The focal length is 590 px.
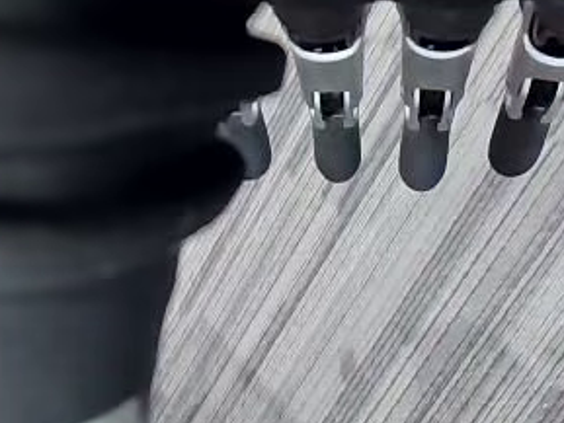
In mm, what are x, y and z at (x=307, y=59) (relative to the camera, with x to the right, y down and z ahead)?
(6, -34, 138)

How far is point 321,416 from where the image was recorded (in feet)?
2.133

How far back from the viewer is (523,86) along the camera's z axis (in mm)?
134

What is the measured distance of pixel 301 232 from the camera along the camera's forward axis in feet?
2.260

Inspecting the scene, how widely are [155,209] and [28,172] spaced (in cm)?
1.2

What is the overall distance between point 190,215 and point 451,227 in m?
0.579

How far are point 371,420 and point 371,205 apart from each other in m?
0.237

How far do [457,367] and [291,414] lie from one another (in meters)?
0.202

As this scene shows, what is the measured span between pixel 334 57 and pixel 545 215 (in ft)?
1.646

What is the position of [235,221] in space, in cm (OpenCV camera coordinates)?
(-5.7, 1.3, 73.5)

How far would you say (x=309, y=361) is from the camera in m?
0.665

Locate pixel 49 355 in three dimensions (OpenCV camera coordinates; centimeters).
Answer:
(-2.5, 1.6, 6.4)

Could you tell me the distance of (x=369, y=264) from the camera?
0.645 meters

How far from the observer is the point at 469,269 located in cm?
59.6

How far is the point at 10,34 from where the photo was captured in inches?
1.92

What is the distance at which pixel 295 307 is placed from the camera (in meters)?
0.682

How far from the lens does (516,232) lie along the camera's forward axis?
581mm

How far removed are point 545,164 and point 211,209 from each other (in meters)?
0.579
